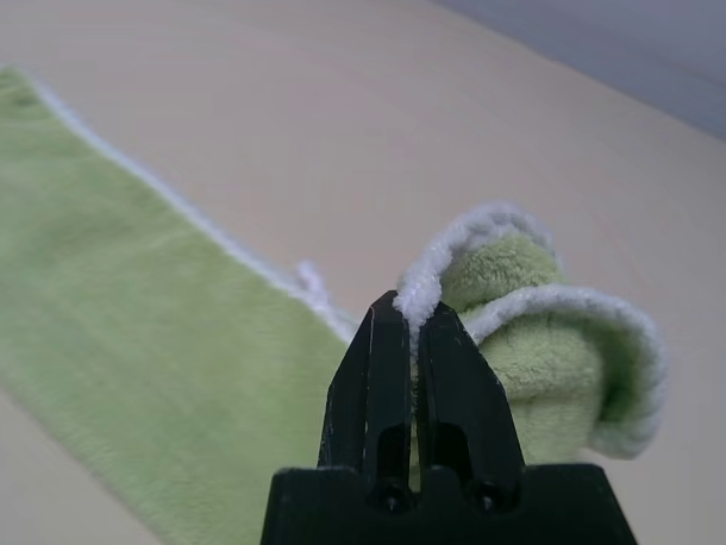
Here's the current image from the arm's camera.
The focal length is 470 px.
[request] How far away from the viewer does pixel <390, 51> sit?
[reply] around 62.9 cm
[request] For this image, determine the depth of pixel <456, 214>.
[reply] around 35.3 cm
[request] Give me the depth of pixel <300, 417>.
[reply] around 18.5 cm
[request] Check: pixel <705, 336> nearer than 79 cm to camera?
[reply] yes
